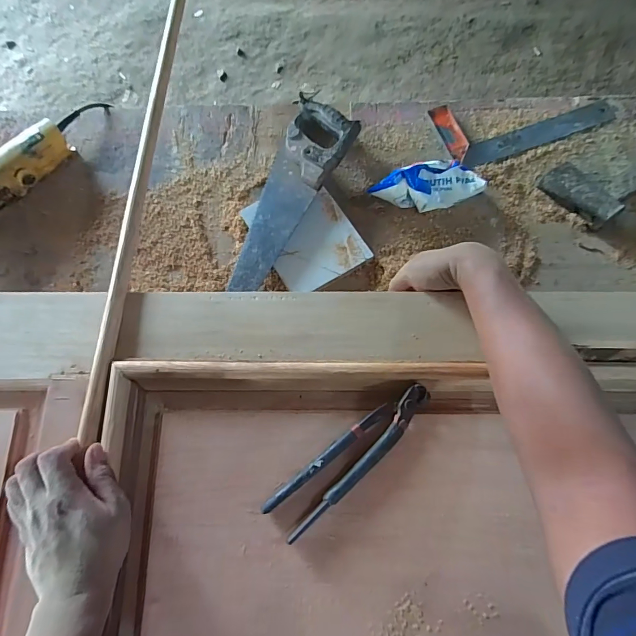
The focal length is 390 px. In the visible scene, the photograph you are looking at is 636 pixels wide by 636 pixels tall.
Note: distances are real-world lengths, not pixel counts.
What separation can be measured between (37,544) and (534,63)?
2417 millimetres

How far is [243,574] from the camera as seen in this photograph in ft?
1.352

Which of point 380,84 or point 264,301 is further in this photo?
point 380,84

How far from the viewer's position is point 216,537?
41.9cm

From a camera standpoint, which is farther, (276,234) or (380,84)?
(380,84)

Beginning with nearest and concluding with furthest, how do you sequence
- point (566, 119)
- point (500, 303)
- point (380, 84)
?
point (500, 303) → point (566, 119) → point (380, 84)

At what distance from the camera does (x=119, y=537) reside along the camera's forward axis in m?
0.377

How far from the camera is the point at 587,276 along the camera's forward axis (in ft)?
1.924

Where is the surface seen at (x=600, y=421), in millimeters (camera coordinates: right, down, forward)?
(219, 80, 301)

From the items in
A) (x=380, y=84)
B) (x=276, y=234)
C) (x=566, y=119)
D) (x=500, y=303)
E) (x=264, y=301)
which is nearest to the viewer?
(x=500, y=303)

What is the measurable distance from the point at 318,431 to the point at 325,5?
220.8cm

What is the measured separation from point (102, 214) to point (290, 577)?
58.4 centimetres

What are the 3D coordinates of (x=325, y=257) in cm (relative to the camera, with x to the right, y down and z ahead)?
(1.2, -8.9, 57.7)

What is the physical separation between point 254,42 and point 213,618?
7.236 ft

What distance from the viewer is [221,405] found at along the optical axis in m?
0.466

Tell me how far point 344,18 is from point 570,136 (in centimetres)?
167.6

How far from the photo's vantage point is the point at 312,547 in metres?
0.418

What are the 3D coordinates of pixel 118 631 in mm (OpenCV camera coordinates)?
(-208, 328, 410)

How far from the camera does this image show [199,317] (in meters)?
0.474

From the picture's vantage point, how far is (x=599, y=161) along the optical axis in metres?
0.647

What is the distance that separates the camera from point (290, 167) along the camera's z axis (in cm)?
61.1

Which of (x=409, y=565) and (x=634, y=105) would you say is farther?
(x=634, y=105)

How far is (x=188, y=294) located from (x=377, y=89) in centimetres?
174.2
